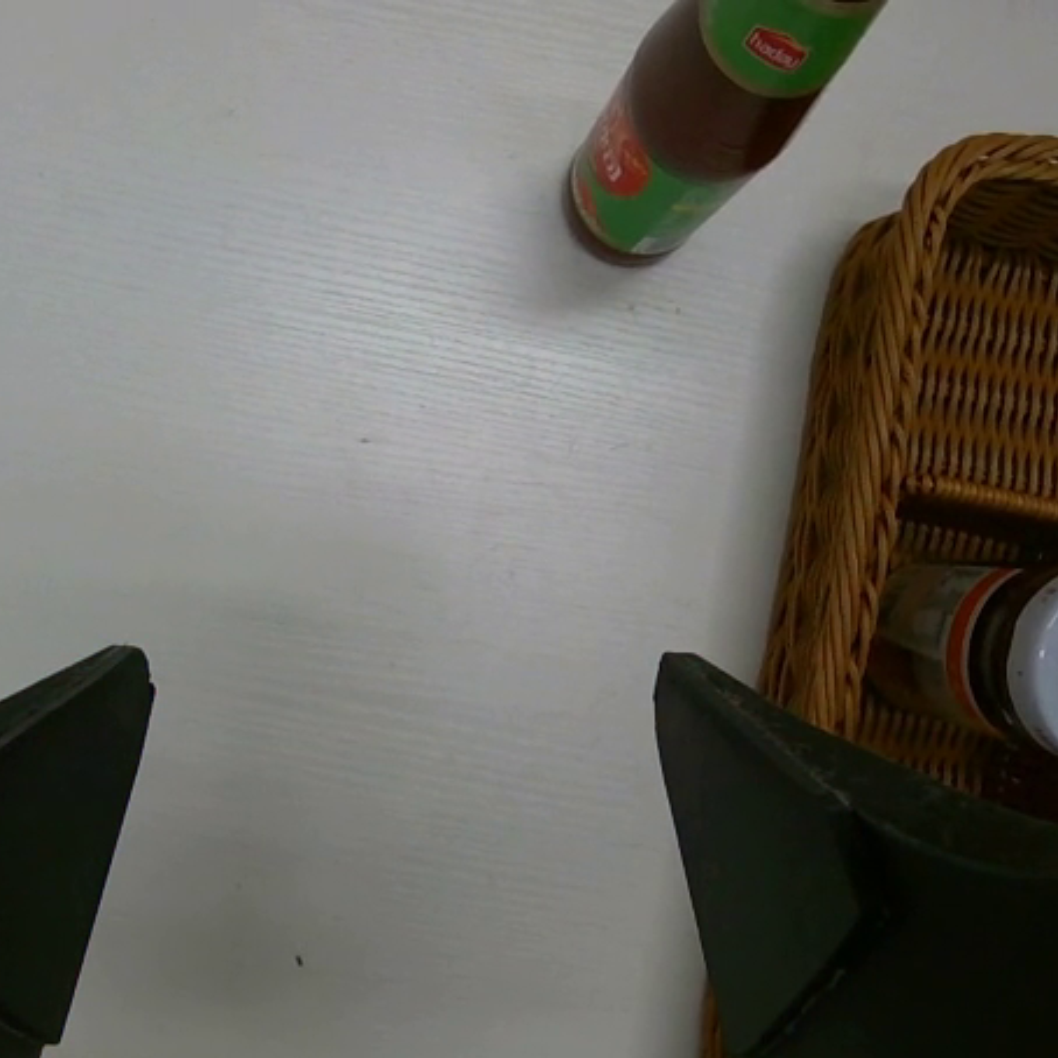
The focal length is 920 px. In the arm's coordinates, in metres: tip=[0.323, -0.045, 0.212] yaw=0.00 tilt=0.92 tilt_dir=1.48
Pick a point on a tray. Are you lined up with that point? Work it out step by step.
Tray: pixel (998, 418)
Where the gripper would land, going straight down: (354, 624)
Error right in the image: about 0.258 m
Error up in the image: about 0.085 m
Image right, in the arm's axes = (cos(yaw), sin(yaw)) = (cos(0.00), sin(0.00)) = (1.000, 0.000)
Image up, in the arm's axes = (-sin(yaw), cos(yaw)) = (0.000, 1.000)
Move = error right * image right + error up * image up = 0.258 * (1.000, 0.000) + 0.085 * (0.000, 1.000) = (0.258, 0.085) m
Goal = tip + move = (0.323, -0.045) + (0.258, 0.085) = (0.581, 0.040) m
Length of the move = sqrt(0.258^2 + 0.085^2) = 0.272 m
Lined up (within 0.02 m)? 0.272 >= 0.02, so no
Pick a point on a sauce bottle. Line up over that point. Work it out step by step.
Sauce bottle: pixel (723, 80)
Where the gripper would land, going straight down: (354, 624)
Error right in the image: about 0.088 m
Error up in the image: about 0.145 m
Image right, in the arm's axes = (cos(yaw), sin(yaw)) = (cos(0.00), sin(0.00)) = (1.000, 0.000)
Image up, in the arm's axes = (-sin(yaw), cos(yaw)) = (0.000, 1.000)
Move = error right * image right + error up * image up = 0.088 * (1.000, 0.000) + 0.145 * (0.000, 1.000) = (0.088, 0.145) m
Goal = tip + move = (0.323, -0.045) + (0.088, 0.145) = (0.411, 0.100) m
Length of the move = sqrt(0.088^2 + 0.145^2) = 0.170 m
Already lined up (within 0.02 m)? 0.170 >= 0.02, so no
